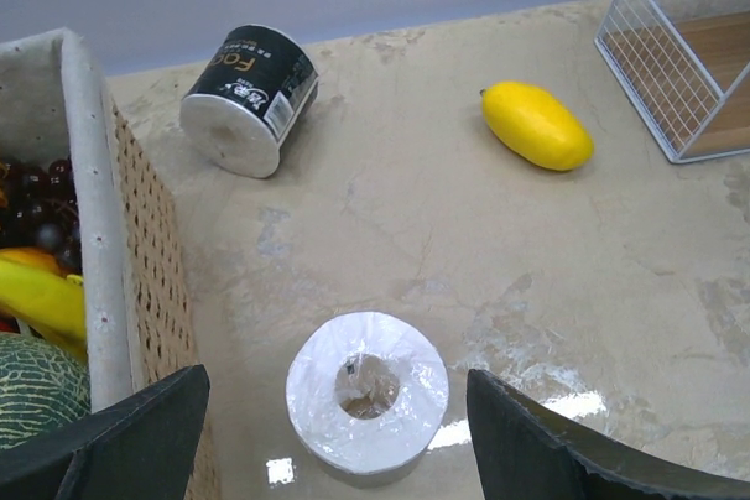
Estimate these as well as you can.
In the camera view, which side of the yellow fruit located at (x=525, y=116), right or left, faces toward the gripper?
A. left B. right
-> A
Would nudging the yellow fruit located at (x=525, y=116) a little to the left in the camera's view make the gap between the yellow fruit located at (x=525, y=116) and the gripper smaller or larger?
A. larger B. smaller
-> B
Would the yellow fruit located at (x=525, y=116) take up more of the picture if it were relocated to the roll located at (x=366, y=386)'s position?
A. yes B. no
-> A
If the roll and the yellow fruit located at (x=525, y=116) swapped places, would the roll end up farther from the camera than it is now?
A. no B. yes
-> B
